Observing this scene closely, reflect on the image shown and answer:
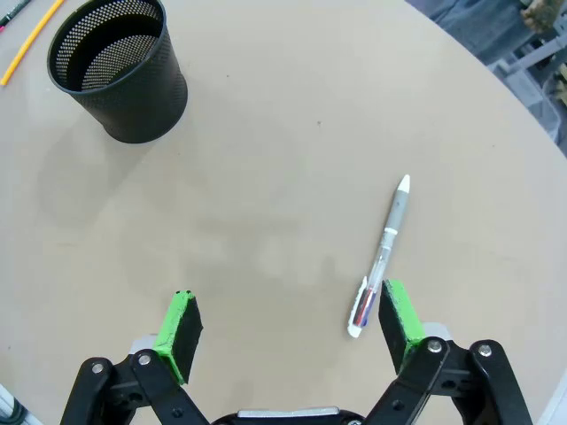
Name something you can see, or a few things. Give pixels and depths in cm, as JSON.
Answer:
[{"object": "white-grey pen", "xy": [385, 252], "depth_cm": 25.9}]

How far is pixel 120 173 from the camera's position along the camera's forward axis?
237mm

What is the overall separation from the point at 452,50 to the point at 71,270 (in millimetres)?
442

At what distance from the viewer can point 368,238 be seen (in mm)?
261

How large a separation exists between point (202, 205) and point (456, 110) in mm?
267

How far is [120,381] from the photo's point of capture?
8.4 centimetres

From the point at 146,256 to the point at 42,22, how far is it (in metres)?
0.290

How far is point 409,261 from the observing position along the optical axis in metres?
0.264

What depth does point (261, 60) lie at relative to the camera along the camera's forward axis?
0.262 m

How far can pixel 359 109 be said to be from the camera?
0.887 feet

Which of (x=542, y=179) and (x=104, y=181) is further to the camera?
(x=542, y=179)

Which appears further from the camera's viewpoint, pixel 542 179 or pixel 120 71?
pixel 542 179

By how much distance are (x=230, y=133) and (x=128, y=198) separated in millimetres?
99

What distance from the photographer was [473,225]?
0.912ft

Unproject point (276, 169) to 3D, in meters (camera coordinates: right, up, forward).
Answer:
(-0.006, 0.039, 0.255)

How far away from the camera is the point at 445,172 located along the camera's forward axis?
278 mm

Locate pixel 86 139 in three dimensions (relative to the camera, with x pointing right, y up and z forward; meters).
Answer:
(-0.170, 0.068, 0.234)
